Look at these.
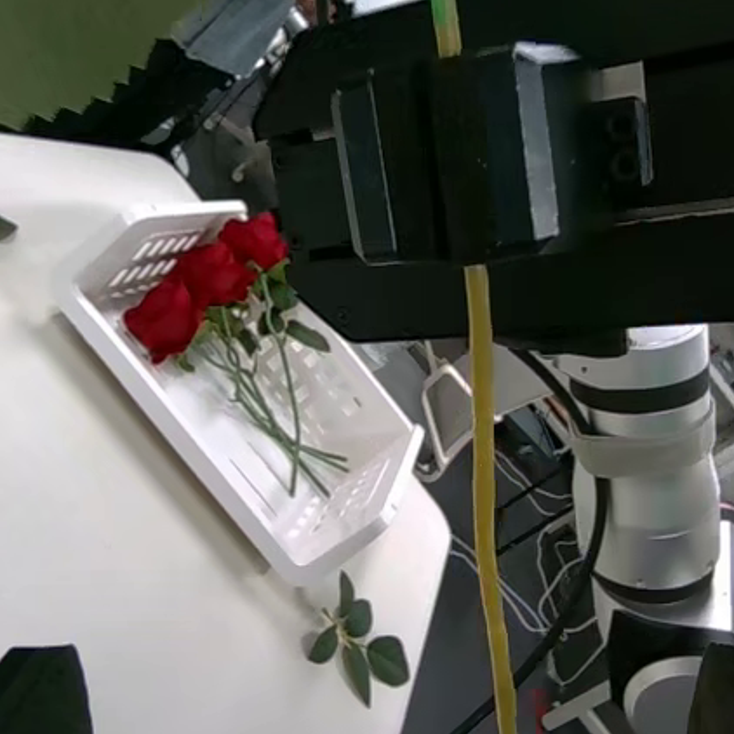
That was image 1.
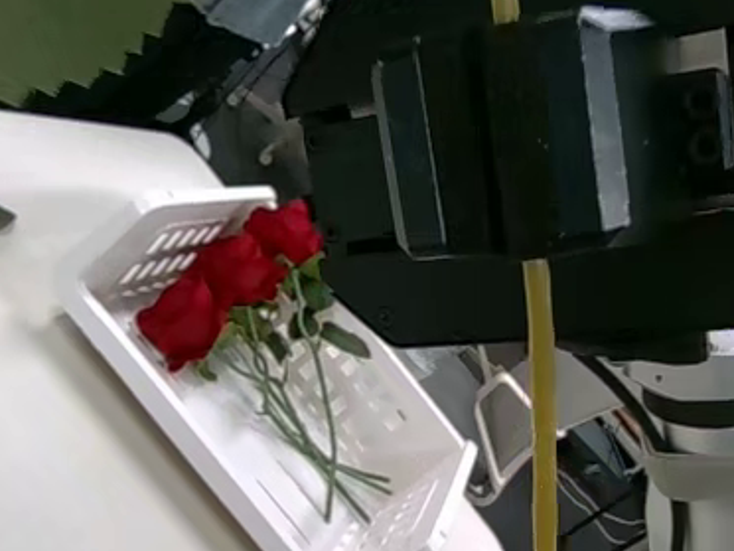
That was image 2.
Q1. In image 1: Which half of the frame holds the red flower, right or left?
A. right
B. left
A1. B

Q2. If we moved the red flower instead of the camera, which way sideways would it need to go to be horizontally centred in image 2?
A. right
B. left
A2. A

